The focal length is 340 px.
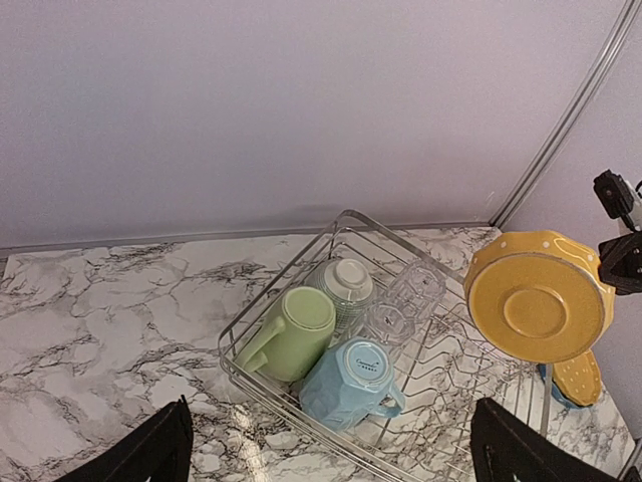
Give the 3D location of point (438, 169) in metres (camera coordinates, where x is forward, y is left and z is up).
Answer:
(0.650, -0.226, 0.159)

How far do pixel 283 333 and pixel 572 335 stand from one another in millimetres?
325

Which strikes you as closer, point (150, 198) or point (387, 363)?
point (387, 363)

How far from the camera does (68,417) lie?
0.279m

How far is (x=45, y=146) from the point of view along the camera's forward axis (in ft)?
1.078

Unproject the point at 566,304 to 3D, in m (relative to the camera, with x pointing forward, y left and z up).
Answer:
(0.303, -0.261, -0.062)

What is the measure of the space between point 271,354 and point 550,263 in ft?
1.014

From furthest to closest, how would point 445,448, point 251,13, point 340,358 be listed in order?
point 445,448 > point 251,13 > point 340,358

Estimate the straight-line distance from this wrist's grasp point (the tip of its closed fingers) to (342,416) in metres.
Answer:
0.260

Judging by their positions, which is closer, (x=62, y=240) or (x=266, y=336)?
(x=266, y=336)

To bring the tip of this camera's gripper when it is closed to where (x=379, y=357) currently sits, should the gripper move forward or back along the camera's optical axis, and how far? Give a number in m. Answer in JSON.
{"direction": "forward", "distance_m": 0.225}

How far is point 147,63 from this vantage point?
0.322 metres

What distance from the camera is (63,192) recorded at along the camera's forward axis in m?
0.388

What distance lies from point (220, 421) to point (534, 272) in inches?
15.29

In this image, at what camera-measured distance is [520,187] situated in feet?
2.640

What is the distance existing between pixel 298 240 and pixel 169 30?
39.6 centimetres

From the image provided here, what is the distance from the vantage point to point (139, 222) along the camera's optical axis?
484mm

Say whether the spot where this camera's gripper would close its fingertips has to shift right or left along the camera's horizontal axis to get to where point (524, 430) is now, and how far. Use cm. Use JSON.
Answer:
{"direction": "right", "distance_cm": 4.9}

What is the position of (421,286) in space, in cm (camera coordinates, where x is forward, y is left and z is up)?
(44.1, -12.7, -5.2)

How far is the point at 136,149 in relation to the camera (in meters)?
0.398

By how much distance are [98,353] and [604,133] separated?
1.056 m

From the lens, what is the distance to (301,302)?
34.6 centimetres

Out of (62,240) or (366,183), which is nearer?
(62,240)

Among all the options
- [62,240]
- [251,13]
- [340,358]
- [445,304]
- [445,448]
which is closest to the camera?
[340,358]

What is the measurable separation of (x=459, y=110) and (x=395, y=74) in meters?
0.169

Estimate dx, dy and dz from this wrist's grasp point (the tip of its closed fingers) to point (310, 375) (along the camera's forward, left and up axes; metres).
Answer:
(0.256, 0.019, -0.085)

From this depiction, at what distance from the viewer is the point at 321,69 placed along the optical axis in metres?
0.415
